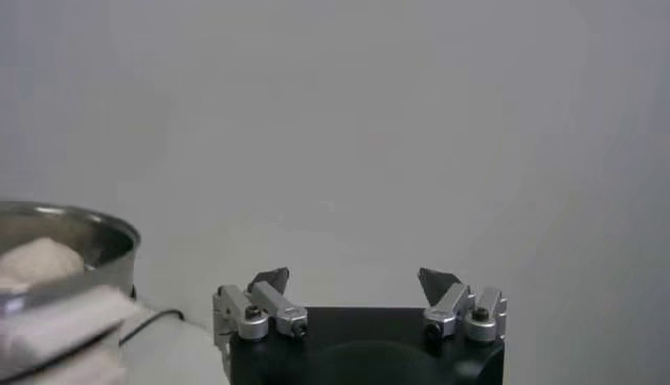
Query: Please report the distance between the lens and the surface at [139, 357]. [cm]
Result: 52.3cm
Query: How far away from the viewer does the surface at [65, 267] sit, in cm?
Result: 38.3cm
Query: Who's closer to the camera, the surface at [441, 331] or the surface at [533, 359]?
Result: the surface at [441, 331]
Query: For this image, determine the depth of the surface at [114, 105]. [cm]
Result: 64.0cm
Query: Which is closest to the camera between the surface at [382, 366] and the surface at [316, 64]?
Result: the surface at [382, 366]
Query: I'd like to know the distance between the surface at [316, 64] and the surface at [533, 359]. [cm]
Result: 51.8cm
